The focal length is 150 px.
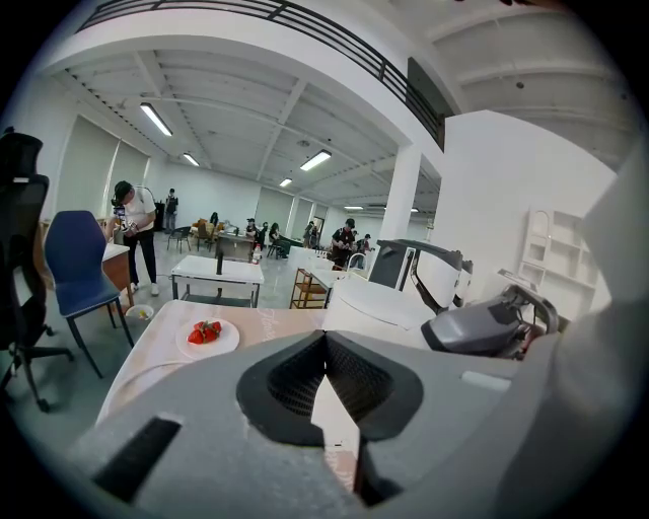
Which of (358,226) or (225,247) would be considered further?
(358,226)

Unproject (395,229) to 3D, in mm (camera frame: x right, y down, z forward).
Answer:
(849, -335, 1718)

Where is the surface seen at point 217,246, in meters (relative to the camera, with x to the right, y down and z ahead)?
(-2.465, -0.246, 3.095)

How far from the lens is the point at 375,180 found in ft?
12.225

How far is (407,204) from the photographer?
171.0 cm

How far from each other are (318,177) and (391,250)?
13.928 ft

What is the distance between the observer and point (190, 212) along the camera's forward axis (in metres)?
4.280

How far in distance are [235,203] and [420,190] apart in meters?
5.829

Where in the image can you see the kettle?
(380, 310)

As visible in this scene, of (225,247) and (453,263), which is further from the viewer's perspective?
(225,247)

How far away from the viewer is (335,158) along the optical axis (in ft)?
10.270

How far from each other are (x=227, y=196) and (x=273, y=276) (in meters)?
3.686

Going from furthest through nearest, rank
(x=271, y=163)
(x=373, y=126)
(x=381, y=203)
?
1. (x=381, y=203)
2. (x=271, y=163)
3. (x=373, y=126)

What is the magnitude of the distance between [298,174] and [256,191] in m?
1.713

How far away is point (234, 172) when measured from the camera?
15.150 feet

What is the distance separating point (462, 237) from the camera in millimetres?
1765

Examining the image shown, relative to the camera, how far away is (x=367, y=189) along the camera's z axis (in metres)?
4.472

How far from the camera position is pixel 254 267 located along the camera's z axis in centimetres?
143.1
